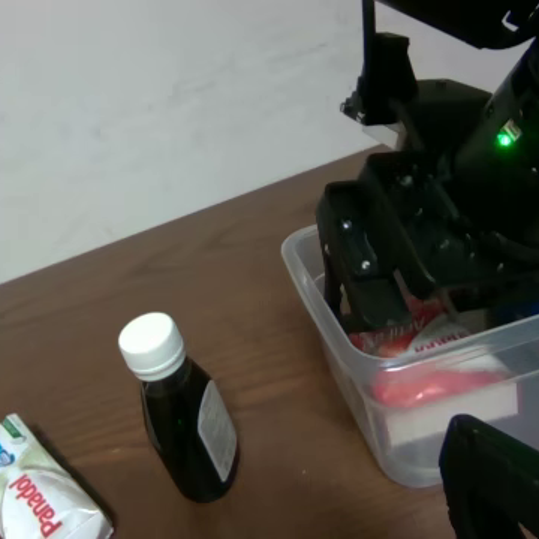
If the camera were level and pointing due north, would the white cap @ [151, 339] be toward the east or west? west
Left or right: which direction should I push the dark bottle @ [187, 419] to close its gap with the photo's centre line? right
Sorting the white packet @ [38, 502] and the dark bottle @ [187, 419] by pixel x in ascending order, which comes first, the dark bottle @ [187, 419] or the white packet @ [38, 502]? the white packet
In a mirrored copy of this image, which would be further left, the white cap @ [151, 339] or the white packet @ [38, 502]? the white cap
